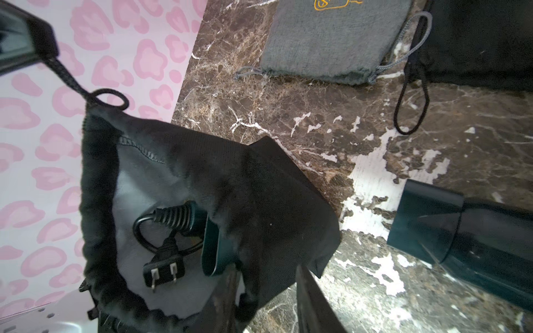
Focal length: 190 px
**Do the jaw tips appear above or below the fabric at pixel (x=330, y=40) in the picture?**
Below.

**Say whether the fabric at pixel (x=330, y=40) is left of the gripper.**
No.

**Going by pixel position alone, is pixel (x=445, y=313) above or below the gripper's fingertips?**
Below.

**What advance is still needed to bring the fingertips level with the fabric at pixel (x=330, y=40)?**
Roughly 25.7 cm.

